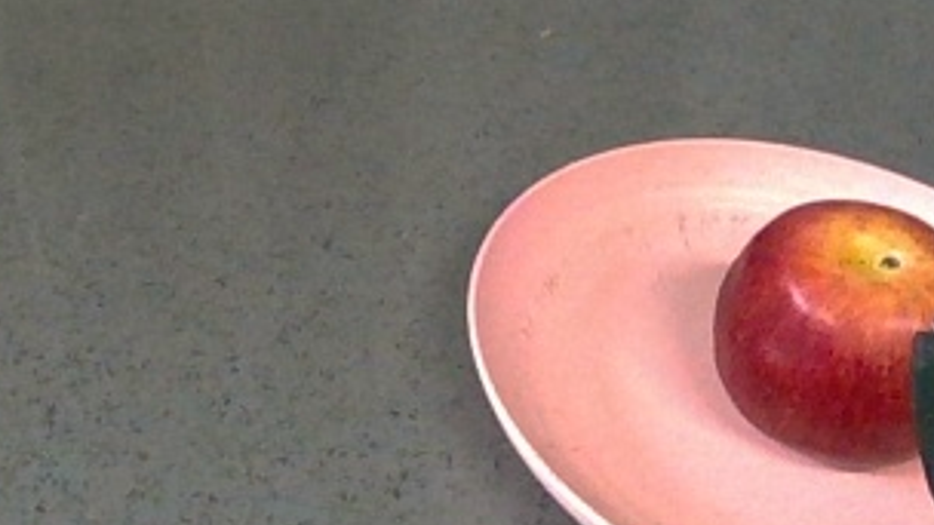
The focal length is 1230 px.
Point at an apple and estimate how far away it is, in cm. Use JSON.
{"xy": [828, 296], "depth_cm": 36.2}
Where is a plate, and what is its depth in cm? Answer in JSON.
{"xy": [594, 280], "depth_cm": 45.7}
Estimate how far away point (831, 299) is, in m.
0.361
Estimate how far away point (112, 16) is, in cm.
64.5
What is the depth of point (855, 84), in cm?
58.8
